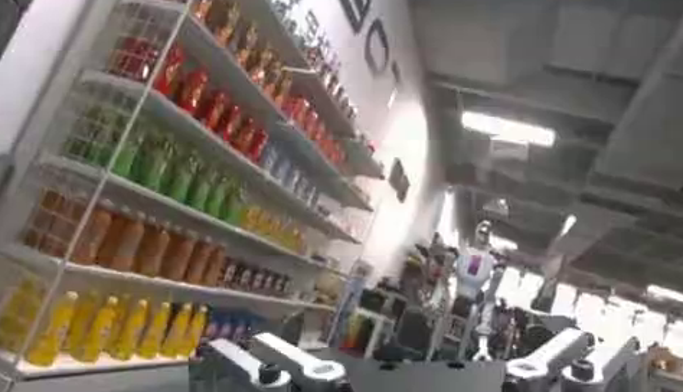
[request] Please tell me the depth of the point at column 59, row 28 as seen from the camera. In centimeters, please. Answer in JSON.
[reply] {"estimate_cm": 168.1}
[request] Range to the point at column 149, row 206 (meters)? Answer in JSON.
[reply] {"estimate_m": 2.110}
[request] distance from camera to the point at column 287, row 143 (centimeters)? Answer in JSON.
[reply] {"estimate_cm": 305.1}
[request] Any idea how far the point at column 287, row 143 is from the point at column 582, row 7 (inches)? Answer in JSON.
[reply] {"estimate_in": 125.3}
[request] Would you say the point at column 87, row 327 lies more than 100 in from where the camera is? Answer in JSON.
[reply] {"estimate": false}
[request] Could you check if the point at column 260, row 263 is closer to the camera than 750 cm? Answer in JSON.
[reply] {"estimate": true}
